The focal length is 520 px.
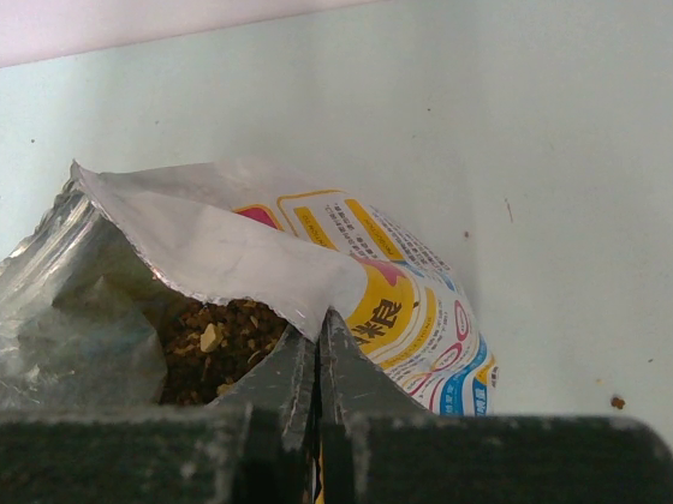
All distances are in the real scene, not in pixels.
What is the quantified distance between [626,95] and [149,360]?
498 mm

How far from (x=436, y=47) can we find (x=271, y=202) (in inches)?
17.81

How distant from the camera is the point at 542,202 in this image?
18.62 inches

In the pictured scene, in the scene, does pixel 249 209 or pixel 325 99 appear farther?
pixel 325 99

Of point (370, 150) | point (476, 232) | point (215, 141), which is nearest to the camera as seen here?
point (476, 232)

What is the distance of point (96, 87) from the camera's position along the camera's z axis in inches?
25.39

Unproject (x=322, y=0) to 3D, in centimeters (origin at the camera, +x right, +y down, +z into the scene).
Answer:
(-1.7, -30.5, 63.2)

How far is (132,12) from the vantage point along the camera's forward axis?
0.64m

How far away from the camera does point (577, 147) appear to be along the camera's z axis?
495mm

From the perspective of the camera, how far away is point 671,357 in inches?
15.56

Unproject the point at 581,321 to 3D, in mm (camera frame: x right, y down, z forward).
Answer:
(195, 56, 417)

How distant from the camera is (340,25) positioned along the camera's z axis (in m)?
0.62

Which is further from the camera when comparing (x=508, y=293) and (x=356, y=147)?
(x=356, y=147)

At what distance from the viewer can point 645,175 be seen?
0.47m

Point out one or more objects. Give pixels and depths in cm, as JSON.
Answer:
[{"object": "cartoon-cat bag", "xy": [408, 310], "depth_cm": 19.0}]

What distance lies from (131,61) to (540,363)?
23.24 inches

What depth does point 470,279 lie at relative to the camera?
448 millimetres

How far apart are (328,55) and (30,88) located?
396 mm
